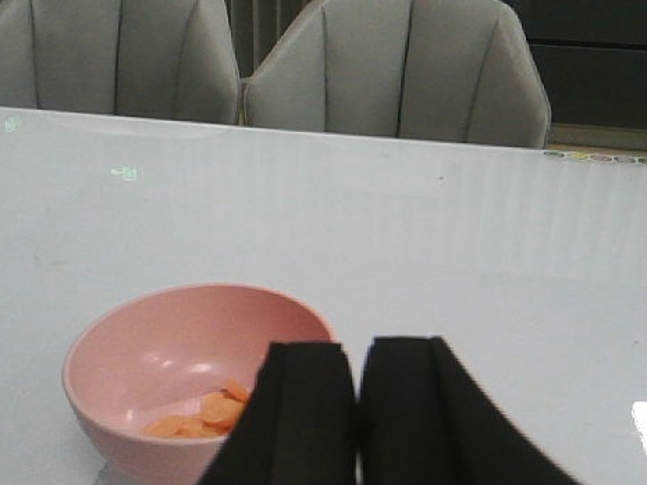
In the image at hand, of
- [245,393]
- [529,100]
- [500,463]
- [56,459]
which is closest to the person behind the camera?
[500,463]

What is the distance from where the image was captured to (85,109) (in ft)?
3.99

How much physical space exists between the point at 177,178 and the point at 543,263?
0.38 m

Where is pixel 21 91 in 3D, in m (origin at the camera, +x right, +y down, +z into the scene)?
(-0.513, -0.258, 1.174)

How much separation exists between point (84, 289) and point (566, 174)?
54.0 centimetres

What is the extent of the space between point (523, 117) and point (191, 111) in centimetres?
53.7

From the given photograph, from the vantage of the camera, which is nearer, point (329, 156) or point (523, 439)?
point (523, 439)

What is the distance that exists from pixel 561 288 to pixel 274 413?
0.49m

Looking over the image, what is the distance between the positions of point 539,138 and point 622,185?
0.26 m

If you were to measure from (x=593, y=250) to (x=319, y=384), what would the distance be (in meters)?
0.56

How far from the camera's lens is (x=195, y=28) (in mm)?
1130

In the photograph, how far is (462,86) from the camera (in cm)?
109.6

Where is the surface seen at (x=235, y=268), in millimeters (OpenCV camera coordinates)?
(-70, 21, 554)

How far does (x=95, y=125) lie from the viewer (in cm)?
88.4

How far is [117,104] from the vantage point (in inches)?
48.28

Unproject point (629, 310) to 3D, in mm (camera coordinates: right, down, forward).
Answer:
(230, 51, 516)

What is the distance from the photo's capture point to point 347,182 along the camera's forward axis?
0.74 m

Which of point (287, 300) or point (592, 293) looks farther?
point (592, 293)

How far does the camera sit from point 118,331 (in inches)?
15.01

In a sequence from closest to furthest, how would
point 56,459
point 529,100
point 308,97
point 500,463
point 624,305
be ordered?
point 500,463
point 56,459
point 624,305
point 529,100
point 308,97

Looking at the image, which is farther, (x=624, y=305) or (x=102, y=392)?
(x=624, y=305)

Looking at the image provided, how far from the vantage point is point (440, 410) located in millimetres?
95

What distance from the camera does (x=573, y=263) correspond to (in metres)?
0.58
